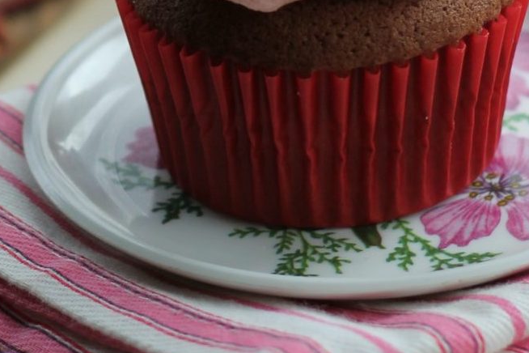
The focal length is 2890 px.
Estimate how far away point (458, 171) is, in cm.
49.1
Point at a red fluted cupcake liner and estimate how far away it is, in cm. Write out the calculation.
Location: (328, 125)
Edges: (154, 129), (501, 119)
Size in the image = √((501 − 154)² + (129 − 119)²) = 347 px
Actual size ≈ 5.8 cm
Depth = focal length × actual size / size in the image = 2890 × 5.8 / 347 = 48.3 cm
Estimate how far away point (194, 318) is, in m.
0.462
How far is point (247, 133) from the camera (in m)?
0.481
